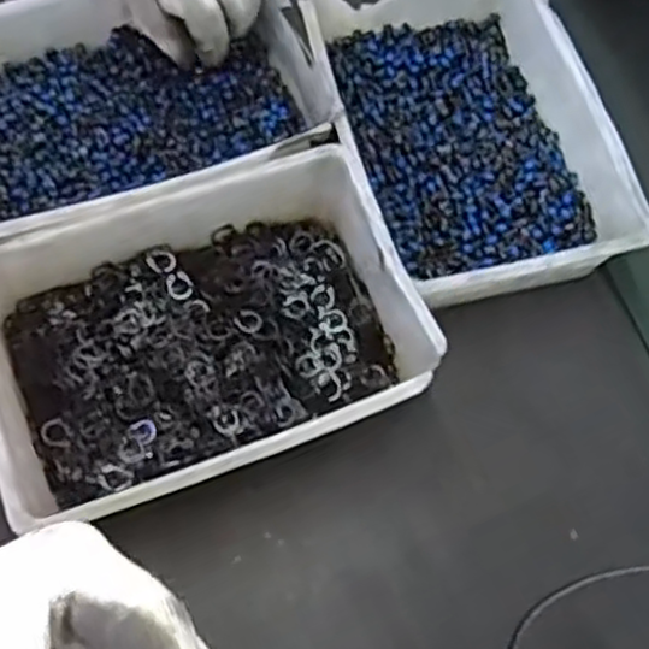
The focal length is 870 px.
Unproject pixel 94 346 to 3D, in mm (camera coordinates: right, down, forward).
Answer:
(-111, 11, 421)

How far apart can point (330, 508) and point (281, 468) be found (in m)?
0.03

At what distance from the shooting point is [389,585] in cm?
40.4

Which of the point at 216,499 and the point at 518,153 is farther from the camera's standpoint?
the point at 518,153

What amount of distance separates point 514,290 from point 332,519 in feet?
0.53

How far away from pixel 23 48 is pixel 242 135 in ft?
0.42

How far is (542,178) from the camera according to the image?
491 millimetres

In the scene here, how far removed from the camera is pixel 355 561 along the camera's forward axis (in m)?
0.41

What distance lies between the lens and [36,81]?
494 millimetres

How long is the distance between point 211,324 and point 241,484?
0.260ft

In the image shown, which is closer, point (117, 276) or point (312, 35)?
point (117, 276)

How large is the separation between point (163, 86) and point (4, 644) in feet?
1.18

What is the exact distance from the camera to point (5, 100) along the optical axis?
1.589 ft

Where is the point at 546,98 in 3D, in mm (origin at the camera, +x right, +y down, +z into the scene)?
(130, -133, 515)

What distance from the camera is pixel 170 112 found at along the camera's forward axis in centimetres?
50.0

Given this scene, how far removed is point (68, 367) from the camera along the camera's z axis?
0.42 m

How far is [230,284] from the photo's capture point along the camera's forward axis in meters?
0.44

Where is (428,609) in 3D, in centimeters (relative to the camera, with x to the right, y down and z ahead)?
(4.8, 13.3, 39.8)

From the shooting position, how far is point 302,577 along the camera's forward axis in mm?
404

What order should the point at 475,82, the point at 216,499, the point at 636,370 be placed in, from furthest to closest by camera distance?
the point at 475,82, the point at 636,370, the point at 216,499

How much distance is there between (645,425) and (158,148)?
0.30 meters

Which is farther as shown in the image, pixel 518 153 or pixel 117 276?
pixel 518 153

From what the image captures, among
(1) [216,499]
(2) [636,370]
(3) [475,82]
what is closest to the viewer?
(1) [216,499]
